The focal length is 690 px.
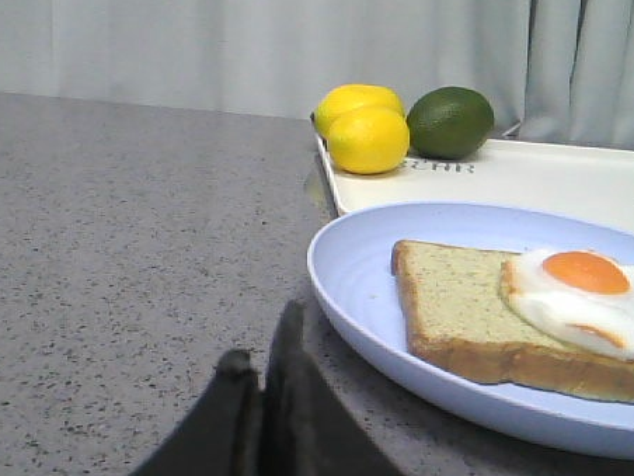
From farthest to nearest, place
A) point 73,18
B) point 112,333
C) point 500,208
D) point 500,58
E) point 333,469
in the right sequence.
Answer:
1. point 500,58
2. point 73,18
3. point 500,208
4. point 112,333
5. point 333,469

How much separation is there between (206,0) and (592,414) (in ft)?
1.948

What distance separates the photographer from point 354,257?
0.384m

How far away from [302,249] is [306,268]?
0.029 meters

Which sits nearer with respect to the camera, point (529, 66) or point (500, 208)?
point (500, 208)

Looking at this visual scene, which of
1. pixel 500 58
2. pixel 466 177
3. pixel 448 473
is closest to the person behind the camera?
pixel 448 473

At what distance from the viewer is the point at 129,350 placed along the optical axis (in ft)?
0.966

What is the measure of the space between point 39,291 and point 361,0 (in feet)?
1.733

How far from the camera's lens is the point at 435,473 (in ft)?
0.803

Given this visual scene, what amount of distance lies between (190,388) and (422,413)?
9.4 cm

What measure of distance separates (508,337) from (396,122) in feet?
1.035

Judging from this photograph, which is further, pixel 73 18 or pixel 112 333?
pixel 73 18

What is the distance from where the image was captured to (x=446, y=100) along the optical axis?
63.7cm

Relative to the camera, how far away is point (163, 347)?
0.985ft

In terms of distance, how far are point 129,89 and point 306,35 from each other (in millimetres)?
203

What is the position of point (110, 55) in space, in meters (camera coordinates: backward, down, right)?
(-0.739, -0.198, -0.225)

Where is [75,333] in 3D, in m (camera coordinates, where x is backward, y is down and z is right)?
(-0.303, 0.043, -0.108)

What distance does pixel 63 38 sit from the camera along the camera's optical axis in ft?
2.384

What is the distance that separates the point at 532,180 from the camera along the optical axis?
2.073 ft

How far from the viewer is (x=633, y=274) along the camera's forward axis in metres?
0.354

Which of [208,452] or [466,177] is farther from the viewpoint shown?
[466,177]

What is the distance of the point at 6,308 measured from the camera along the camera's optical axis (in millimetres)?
315

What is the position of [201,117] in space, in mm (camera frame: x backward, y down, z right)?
(-737, -130, -125)
